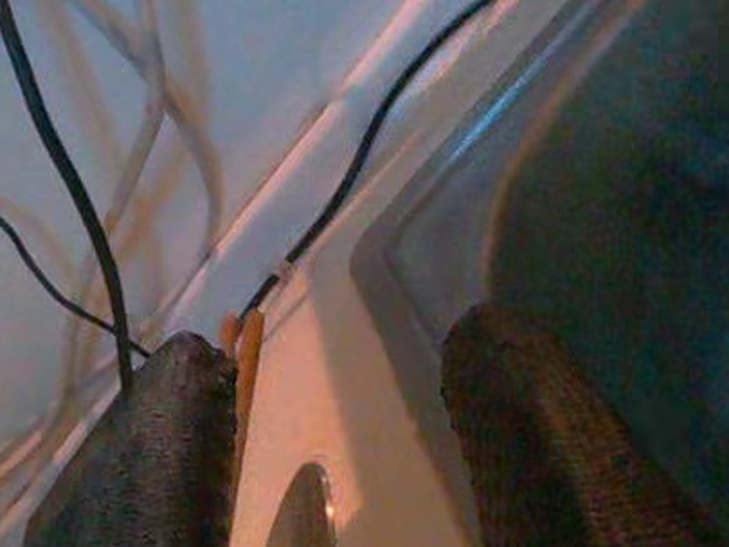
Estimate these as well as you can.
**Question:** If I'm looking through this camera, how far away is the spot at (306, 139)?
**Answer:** 39.0 cm

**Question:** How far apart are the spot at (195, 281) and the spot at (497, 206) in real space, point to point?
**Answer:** 19.0 cm

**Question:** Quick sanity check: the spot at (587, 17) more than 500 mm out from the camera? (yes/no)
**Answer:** no

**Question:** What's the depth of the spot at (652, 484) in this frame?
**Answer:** 6.8 cm

